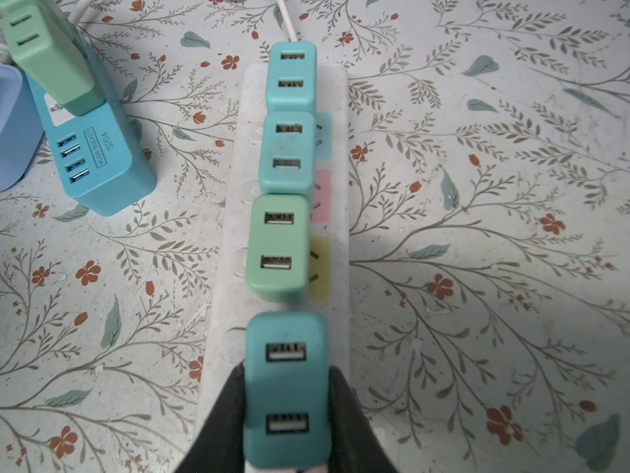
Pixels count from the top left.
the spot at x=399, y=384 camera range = 167mm
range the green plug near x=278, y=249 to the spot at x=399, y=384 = 118mm
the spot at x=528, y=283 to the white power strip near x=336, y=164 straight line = 144mm
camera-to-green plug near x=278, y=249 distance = 108mm
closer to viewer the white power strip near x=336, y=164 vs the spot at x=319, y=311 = The spot at x=319, y=311
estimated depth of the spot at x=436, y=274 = 187mm
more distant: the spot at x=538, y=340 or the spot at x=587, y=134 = The spot at x=587, y=134
